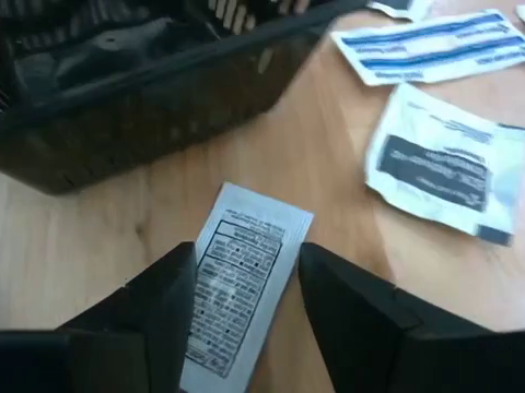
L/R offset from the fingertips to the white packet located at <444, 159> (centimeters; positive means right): 7.3
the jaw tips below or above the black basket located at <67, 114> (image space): below
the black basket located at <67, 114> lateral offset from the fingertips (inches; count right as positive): -1.6
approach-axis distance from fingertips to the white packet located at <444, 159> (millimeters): 29
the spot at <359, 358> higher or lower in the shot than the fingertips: lower
